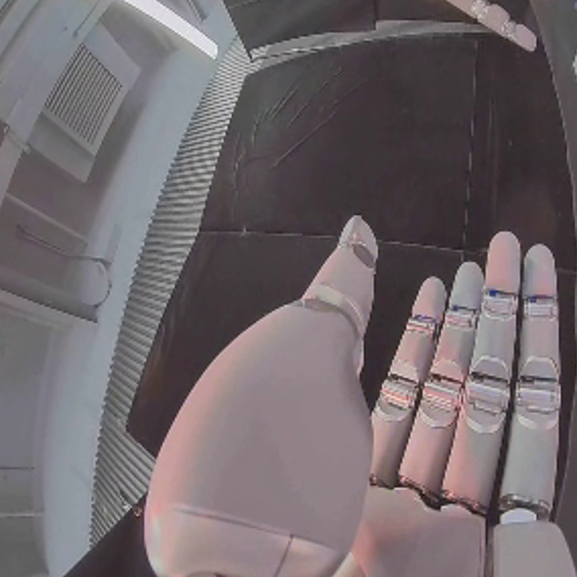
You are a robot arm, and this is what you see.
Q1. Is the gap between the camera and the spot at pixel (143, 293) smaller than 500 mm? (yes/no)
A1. No

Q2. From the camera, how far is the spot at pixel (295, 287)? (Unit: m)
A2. Roughly 0.776 m

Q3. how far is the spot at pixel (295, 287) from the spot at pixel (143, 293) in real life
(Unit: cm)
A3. Roughly 79.6 cm

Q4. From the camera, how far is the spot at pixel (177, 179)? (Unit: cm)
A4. Roughly 132.3 cm

